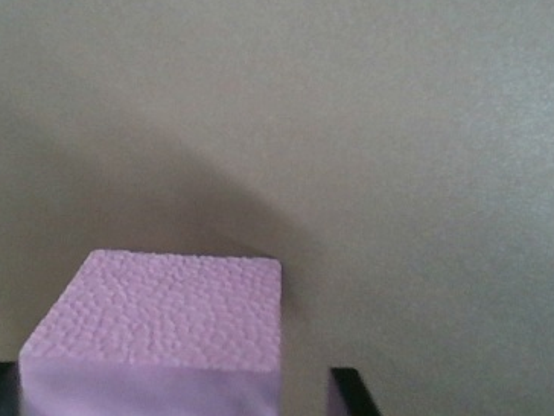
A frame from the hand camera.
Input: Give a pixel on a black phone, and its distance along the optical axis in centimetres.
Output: This photo doesn't show any black phone.
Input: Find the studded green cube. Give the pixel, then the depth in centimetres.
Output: I'd need a view that shows the studded green cube, and this one doesn't.
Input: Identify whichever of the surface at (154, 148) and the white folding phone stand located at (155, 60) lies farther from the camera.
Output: I can't see the white folding phone stand here.
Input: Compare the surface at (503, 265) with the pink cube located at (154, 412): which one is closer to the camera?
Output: The pink cube located at (154, 412), by the look of it.
